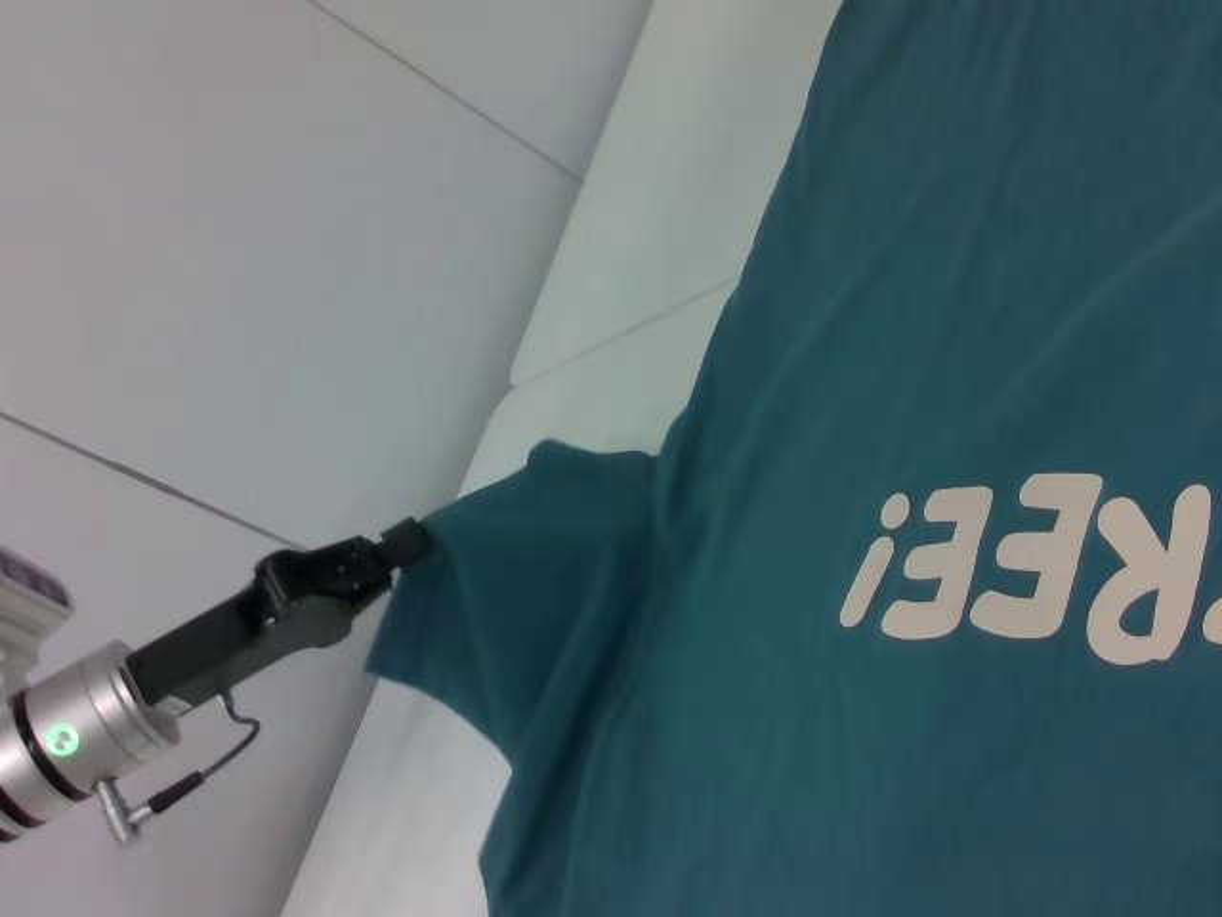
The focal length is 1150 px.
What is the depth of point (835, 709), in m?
0.40
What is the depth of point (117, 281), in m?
0.81
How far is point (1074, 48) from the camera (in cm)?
45.5
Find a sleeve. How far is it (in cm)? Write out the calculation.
Location: (520, 593)
Opposite edges: (448, 704), (593, 455)
Size in the image = √((593 − 448)² + (704 − 455)²) = 288 px
True size ≈ 15.5 cm
Distance = focal length × true size / size in the image = 1150 × 15.5 / 288 = 61.9 cm
